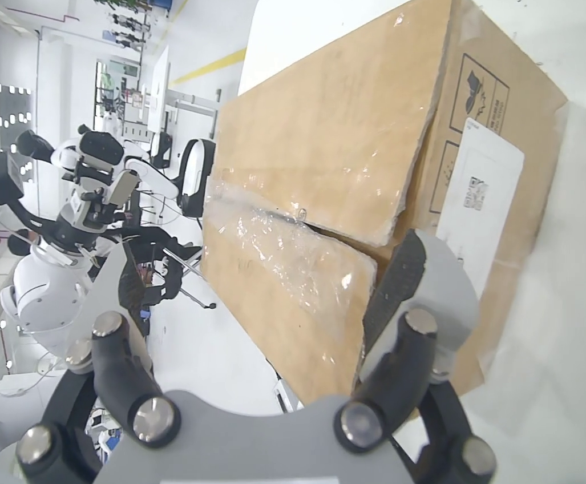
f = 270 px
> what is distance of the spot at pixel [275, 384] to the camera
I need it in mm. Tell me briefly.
Its depth is about 1651 millimeters.
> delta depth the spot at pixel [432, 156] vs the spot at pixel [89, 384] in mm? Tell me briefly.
That's about 51 millimeters.
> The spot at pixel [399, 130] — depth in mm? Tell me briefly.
Looks like 128 millimeters.
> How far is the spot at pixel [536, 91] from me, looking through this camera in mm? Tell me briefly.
It's 161 millimeters away.
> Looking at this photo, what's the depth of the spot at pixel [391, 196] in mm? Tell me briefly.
Approximately 128 millimeters.
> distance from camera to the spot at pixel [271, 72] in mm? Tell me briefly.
It's roughly 567 millimeters from the lens.
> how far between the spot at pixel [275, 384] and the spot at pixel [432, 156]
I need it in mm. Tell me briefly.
I'd say 1782 millimeters.
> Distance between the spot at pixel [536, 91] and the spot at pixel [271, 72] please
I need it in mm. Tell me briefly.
That's roughly 524 millimeters.
